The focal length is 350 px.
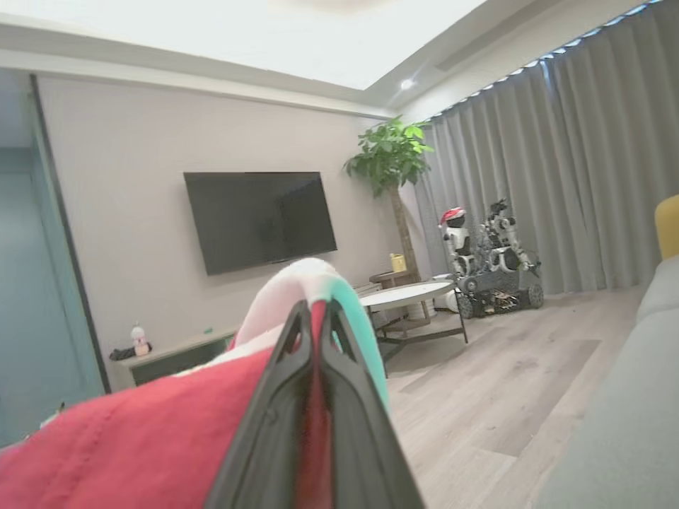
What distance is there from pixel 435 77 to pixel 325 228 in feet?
6.731

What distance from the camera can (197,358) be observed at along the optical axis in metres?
1.943

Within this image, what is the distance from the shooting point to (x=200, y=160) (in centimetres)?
249.1

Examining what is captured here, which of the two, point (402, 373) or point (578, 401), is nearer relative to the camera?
point (578, 401)

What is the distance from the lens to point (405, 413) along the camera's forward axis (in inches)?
62.54

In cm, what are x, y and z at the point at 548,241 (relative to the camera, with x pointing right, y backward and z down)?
(192.0, -336.7, -11.4)

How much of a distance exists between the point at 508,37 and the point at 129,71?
10.457 ft

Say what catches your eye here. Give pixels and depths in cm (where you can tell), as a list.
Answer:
- coffee table (411,296): 210.0 cm
- garment (143,446)

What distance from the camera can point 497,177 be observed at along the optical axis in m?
3.616

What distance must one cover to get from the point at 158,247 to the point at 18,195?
1081mm

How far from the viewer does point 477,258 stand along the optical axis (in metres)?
3.499

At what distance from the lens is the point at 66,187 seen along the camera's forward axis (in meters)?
1.892

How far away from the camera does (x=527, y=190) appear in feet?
11.292

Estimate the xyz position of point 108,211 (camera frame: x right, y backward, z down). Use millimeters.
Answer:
(-1390, -2017, -265)

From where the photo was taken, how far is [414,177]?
3.505 m

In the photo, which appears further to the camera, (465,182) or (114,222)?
(465,182)

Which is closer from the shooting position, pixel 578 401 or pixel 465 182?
pixel 578 401

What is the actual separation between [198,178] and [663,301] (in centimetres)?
250.4
